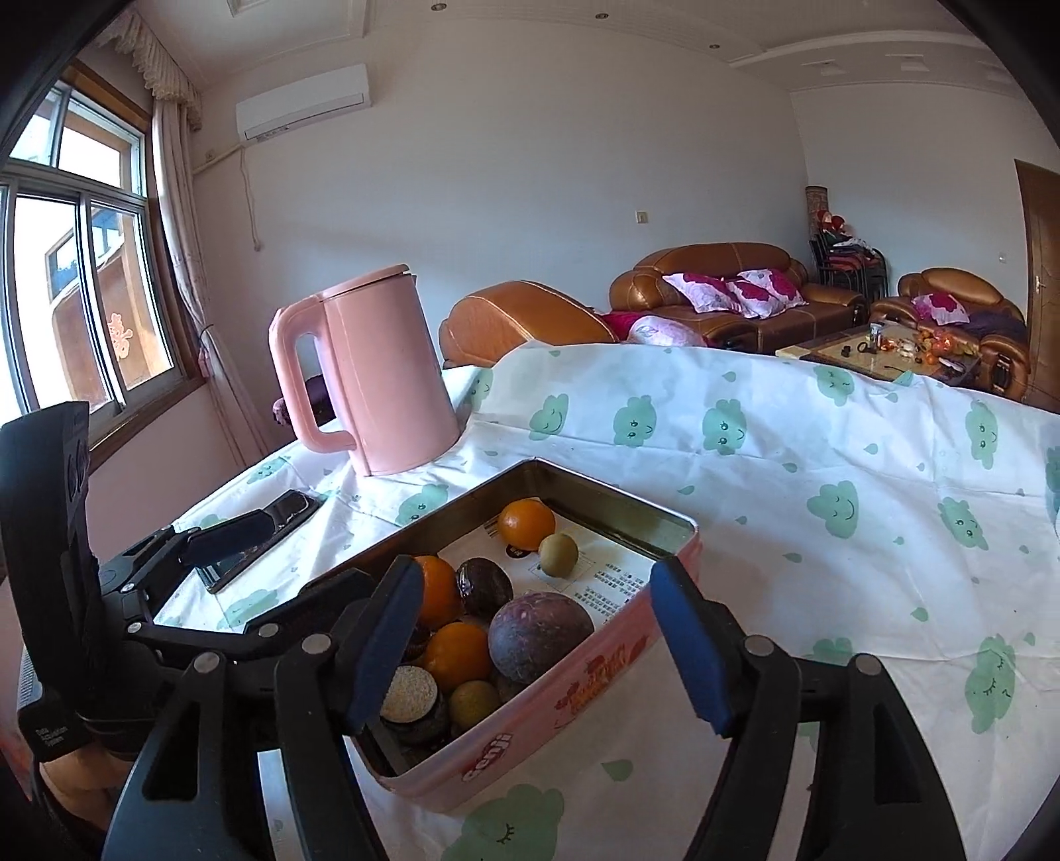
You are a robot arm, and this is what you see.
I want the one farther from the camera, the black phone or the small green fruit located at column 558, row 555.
The small green fruit
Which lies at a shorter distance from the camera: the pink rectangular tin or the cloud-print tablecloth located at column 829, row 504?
The pink rectangular tin
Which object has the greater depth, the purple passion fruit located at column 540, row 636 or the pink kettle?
The pink kettle
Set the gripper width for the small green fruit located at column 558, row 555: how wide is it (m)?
0.026m
